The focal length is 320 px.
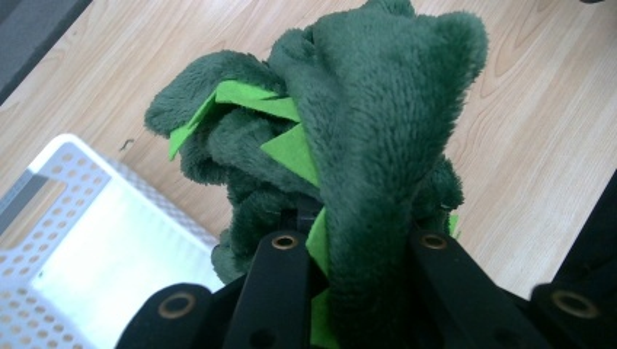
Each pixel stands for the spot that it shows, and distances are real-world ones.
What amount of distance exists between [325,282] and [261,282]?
2.0 centimetres

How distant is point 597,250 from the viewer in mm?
333

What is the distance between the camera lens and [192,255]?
31.4 centimetres

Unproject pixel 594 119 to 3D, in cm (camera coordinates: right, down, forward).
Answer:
(27.2, -5.2, 29.8)

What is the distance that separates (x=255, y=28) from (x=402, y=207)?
0.35 meters

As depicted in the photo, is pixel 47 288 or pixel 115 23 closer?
pixel 47 288

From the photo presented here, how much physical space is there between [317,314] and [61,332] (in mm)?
342

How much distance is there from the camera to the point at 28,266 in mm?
314

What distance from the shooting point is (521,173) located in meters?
0.30

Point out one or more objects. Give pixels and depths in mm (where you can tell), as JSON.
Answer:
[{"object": "plush toy", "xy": [342, 146]}, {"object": "white perforated basket", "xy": [72, 240], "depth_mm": 330}]

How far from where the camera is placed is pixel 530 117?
1.006 feet

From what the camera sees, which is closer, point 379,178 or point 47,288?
point 379,178

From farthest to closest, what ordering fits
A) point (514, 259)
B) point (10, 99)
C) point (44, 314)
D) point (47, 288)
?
1. point (10, 99)
2. point (47, 288)
3. point (44, 314)
4. point (514, 259)

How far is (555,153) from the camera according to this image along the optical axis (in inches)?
11.67

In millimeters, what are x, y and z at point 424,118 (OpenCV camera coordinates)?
(24, -12, 65)

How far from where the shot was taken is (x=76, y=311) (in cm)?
31.5

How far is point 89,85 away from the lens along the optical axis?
0.37 m

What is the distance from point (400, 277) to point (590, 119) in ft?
1.12
